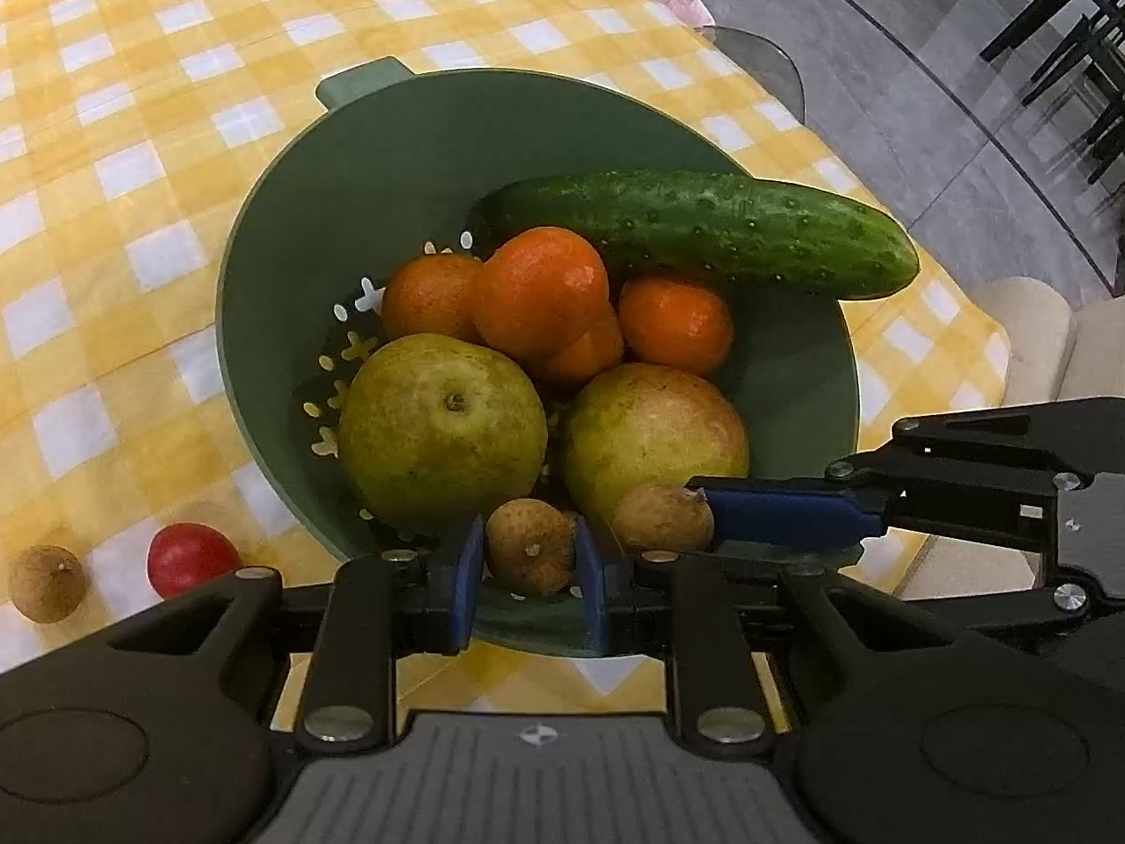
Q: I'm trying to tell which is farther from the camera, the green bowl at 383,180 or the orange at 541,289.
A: green bowl
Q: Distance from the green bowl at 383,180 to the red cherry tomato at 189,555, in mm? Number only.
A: 143
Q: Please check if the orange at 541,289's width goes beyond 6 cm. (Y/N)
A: N.
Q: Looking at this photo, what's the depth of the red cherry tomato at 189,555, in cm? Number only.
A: 17.8
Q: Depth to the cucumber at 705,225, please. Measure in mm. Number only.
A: 206
